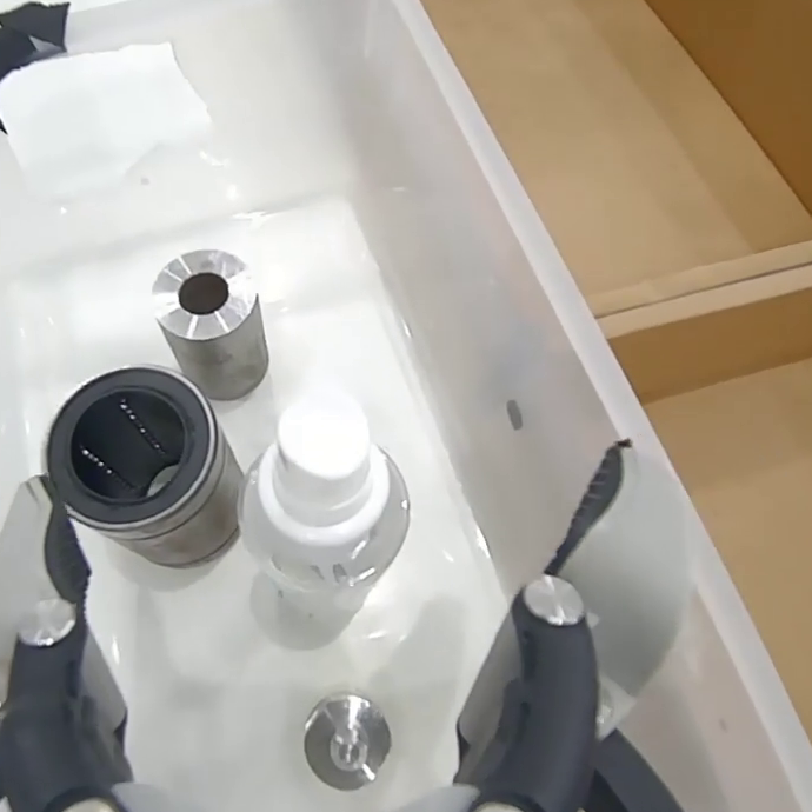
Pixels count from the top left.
1. Could you estimate how far the small metal stud is from the camera?
154 mm.
2. In this image, is the small metal stud narrower than 40 mm? Reply YES or NO.
YES.
3. I'd like the distance from the camera to the dark sleeve.
211 mm.
4. How far away from the viewer does the steel bushing sit?
193 mm.
